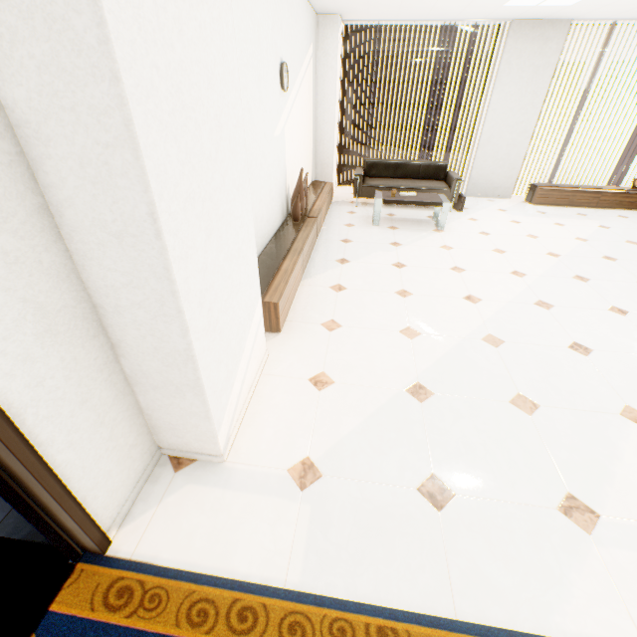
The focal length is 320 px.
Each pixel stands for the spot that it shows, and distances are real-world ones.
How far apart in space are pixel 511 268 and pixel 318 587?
4.22 metres

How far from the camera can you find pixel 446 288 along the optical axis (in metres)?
3.75

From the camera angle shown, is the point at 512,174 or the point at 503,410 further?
the point at 512,174

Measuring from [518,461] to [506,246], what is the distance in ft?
12.7

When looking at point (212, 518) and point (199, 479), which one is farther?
point (199, 479)

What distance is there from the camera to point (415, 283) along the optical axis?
12.6ft

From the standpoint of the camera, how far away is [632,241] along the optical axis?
513 cm

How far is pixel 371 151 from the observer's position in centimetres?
5725

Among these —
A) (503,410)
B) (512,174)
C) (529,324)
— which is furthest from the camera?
(512,174)

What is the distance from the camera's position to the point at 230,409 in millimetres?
1971

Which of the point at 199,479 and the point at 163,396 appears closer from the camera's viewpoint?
the point at 163,396

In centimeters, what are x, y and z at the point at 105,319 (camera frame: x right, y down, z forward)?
(-94, 1, 140)

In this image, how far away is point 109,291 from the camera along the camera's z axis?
1302 millimetres

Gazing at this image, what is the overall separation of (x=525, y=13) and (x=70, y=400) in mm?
7927

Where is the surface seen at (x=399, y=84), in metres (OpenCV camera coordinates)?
(13.07, -37.76, 51.31)

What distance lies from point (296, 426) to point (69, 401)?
127 centimetres

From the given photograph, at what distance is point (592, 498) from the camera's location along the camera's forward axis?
1.79 m

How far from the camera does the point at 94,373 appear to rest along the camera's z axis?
4.56 feet

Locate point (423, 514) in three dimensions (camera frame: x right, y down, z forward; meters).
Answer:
(0.56, 1.05, 1.70)

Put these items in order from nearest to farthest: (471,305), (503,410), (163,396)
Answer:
(163,396) < (503,410) < (471,305)

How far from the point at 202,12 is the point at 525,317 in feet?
11.4

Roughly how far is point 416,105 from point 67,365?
212 ft

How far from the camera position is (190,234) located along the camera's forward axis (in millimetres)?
1316
